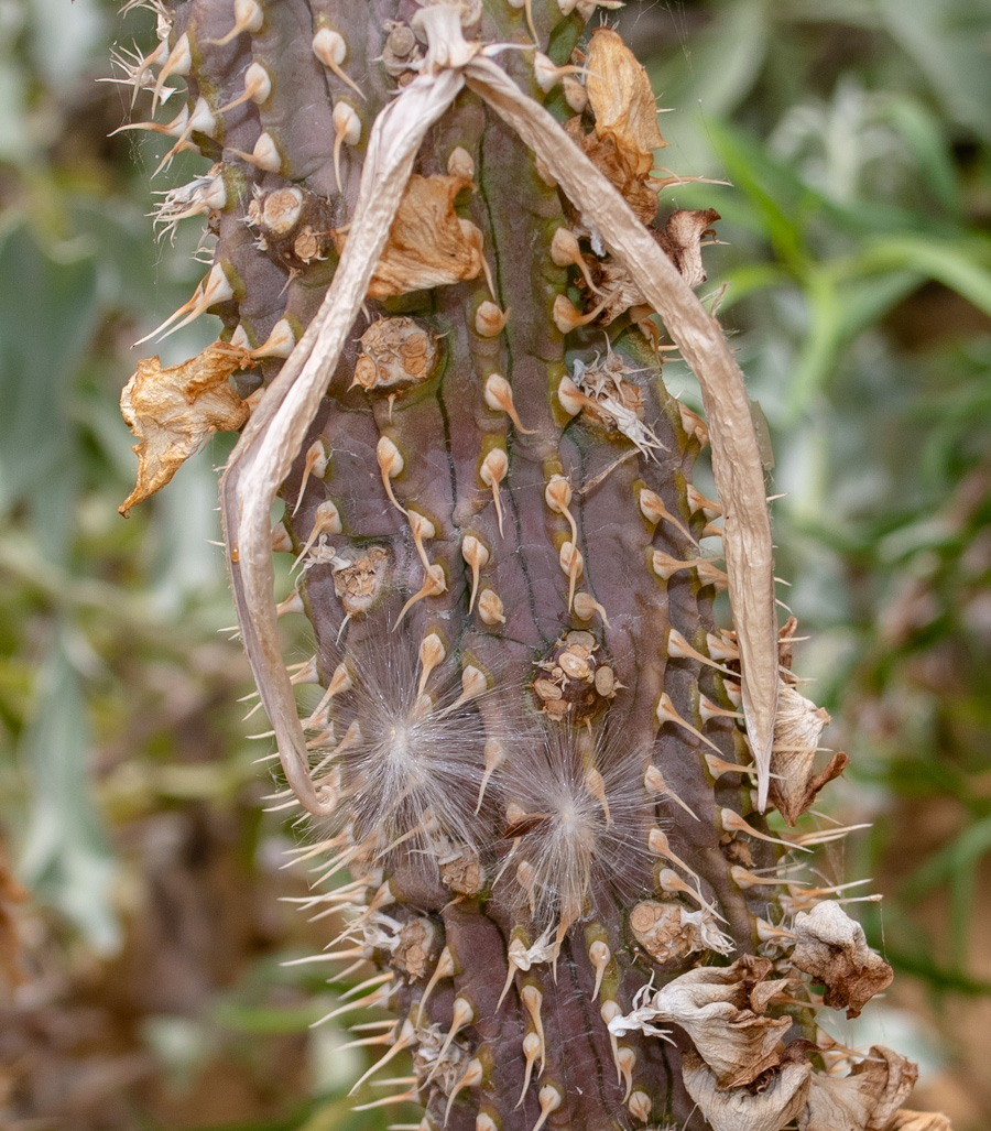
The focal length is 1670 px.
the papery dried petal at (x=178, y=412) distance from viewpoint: 6.8 inches
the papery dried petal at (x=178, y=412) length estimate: 0.8 inches
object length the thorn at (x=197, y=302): 0.5 inches
